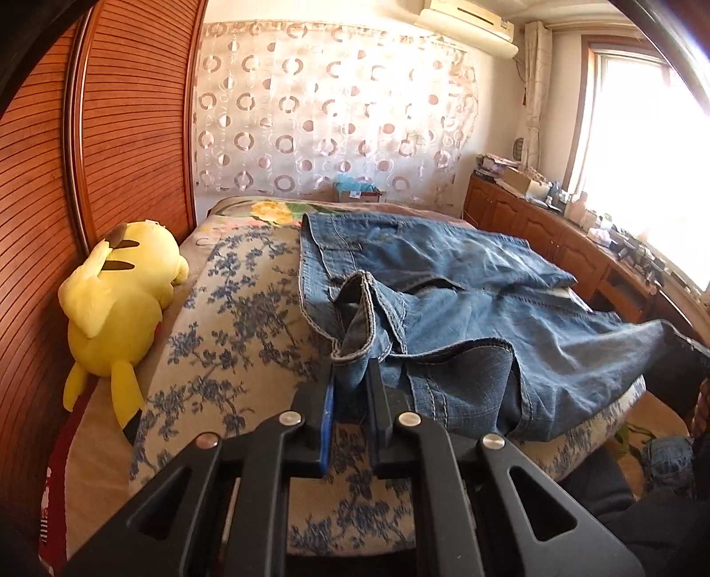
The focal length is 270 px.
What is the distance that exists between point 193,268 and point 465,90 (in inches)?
90.74

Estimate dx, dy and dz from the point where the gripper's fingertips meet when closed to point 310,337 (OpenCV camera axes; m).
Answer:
(-0.042, 0.008, 0.136)

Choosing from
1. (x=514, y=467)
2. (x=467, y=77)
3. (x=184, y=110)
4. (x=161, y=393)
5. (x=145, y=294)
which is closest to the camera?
(x=514, y=467)

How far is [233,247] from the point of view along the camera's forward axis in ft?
1.307

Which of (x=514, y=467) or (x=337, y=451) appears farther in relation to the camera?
(x=337, y=451)

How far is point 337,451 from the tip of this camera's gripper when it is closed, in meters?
0.091

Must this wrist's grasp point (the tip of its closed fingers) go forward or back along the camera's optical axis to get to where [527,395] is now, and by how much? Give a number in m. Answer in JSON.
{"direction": "forward", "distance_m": 0.054}

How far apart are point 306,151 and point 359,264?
182.8cm

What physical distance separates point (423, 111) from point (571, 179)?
1265 millimetres

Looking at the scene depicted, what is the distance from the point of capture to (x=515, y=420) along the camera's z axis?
0.567 feet

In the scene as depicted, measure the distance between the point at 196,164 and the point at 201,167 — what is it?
0.162 ft

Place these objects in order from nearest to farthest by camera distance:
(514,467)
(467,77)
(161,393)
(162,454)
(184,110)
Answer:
(514,467) → (162,454) → (161,393) → (184,110) → (467,77)

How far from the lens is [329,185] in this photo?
2026mm

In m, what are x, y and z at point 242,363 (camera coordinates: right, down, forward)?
(-0.100, 0.062, 0.229)

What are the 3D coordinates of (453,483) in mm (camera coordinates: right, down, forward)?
(24, 44, 50)

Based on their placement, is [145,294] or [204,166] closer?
[145,294]

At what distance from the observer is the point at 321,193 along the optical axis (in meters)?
2.047

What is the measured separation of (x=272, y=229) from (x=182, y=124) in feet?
3.003

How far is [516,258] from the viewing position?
1.572 feet

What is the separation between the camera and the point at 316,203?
1.381 meters

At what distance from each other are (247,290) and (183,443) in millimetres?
200

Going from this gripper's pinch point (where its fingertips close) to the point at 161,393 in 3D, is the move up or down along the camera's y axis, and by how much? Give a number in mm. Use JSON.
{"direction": "down", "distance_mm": 50}

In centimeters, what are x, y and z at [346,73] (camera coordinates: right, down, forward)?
(-4.8, -161.8, 150.8)

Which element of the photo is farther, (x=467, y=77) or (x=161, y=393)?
(x=467, y=77)

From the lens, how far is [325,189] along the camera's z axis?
203.4cm

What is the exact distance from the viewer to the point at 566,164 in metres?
1.420

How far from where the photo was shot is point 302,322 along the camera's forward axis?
28.4cm
